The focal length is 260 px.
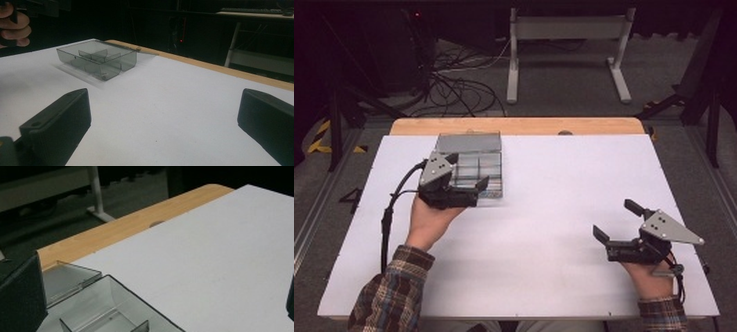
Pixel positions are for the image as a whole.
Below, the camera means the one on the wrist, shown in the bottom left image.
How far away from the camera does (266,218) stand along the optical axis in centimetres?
45.7

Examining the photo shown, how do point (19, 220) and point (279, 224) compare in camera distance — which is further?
point (19, 220)

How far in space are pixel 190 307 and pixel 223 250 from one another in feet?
0.423

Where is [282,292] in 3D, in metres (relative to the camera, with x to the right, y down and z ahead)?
(0.159, 0.051, 0.300)

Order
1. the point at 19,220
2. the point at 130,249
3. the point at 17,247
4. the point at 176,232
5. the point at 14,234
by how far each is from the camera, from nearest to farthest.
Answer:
the point at 130,249 < the point at 176,232 < the point at 17,247 < the point at 14,234 < the point at 19,220

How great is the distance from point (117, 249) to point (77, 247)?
0.255 ft

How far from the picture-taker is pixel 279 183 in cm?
76.3

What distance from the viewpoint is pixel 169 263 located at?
35.6 centimetres

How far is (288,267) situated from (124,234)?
0.258 meters

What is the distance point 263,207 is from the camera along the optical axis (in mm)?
497

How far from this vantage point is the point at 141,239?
0.411m

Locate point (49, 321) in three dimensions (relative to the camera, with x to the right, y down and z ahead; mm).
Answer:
(-92, 69, 240)

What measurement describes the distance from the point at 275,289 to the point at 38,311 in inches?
11.43

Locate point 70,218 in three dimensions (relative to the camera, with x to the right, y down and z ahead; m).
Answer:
(-0.583, -0.226, 2.025)

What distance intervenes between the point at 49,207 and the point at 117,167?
33.08 inches

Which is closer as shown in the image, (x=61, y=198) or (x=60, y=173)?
(x=60, y=173)

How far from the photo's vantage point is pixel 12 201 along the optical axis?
1.631 metres

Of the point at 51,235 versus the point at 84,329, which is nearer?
the point at 84,329

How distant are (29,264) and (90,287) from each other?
0.596 feet

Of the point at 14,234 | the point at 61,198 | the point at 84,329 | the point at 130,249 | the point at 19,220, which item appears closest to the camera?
the point at 84,329

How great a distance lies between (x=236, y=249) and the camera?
0.381 m

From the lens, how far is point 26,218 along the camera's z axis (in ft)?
6.708

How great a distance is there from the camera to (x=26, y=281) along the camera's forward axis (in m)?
0.079
